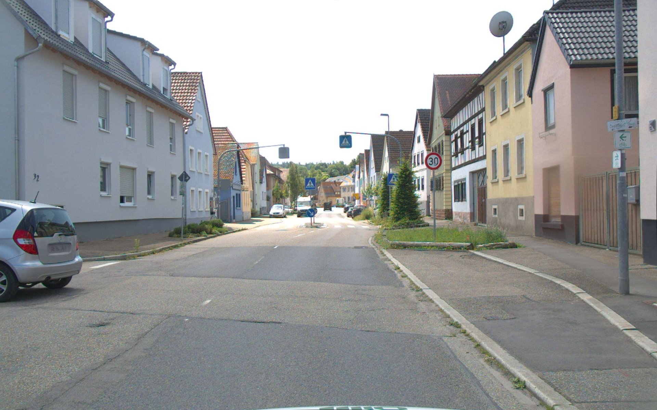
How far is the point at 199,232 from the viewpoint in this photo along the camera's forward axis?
27540mm

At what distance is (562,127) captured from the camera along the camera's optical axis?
17603 mm

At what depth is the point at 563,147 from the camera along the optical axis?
1761cm

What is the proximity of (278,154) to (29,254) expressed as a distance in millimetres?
28991

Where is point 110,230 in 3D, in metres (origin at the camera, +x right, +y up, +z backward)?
(-9.54, -1.18, -23.61)

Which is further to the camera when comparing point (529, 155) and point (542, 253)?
point (529, 155)

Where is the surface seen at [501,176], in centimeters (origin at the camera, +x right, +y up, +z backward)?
(782, 111, -2575)

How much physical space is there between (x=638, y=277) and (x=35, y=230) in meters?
10.1

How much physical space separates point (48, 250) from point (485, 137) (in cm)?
2380

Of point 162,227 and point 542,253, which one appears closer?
point 542,253

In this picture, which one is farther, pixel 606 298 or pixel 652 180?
pixel 652 180

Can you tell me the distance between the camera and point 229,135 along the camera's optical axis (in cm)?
5820

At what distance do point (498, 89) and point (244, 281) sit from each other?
18.8 metres

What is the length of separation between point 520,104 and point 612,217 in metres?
9.13

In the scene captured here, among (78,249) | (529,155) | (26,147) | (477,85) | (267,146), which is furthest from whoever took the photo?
(267,146)

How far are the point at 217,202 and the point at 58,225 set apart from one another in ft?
103

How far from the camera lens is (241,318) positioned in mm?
7516

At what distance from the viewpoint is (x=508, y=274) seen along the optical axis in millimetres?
11158

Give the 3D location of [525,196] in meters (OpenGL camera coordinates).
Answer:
(7.72, 0.18, -22.23)

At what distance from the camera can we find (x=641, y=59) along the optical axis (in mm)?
11481

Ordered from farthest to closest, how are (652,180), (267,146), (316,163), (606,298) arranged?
(267,146) → (316,163) → (652,180) → (606,298)

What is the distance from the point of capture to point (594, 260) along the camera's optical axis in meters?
12.1

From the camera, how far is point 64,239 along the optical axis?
928cm
